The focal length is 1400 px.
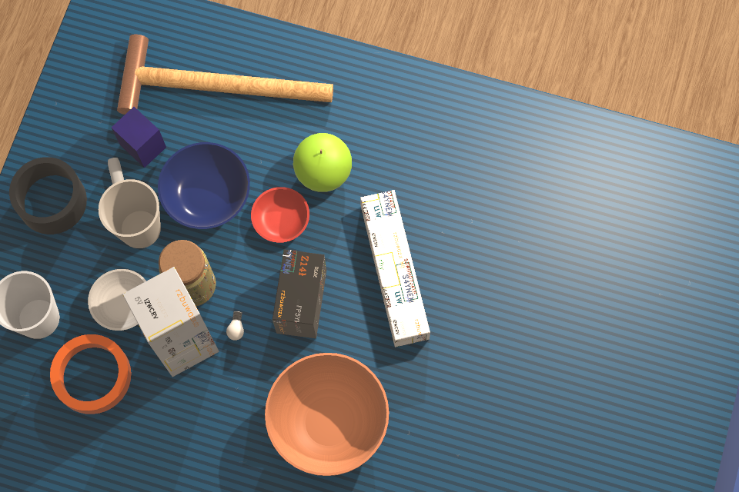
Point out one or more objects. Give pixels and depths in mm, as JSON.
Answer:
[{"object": "block", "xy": [138, 137], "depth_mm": 1852}, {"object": "bulb", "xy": [235, 327], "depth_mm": 1818}]

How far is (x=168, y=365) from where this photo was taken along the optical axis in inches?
69.49

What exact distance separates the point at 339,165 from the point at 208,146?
0.602 feet

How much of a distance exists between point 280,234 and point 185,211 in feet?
0.433

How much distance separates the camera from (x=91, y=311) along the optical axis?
1825 mm

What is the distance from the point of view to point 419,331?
1.796 meters

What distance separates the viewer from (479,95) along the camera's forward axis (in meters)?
1.934

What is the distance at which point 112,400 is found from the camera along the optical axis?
5.870ft

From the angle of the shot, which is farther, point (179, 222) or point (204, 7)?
point (204, 7)

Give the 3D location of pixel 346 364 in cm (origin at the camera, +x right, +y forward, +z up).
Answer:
(-3.0, 177.6, -14.9)

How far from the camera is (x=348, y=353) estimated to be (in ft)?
6.000

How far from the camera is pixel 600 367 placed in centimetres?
181.9

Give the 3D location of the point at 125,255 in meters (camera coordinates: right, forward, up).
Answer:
(-0.325, 1.871, -0.013)

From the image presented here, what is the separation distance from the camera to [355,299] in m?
1.850

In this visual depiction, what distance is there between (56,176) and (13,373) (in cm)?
27.5

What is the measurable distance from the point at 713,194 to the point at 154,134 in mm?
751

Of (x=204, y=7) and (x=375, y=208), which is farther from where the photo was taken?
(x=204, y=7)
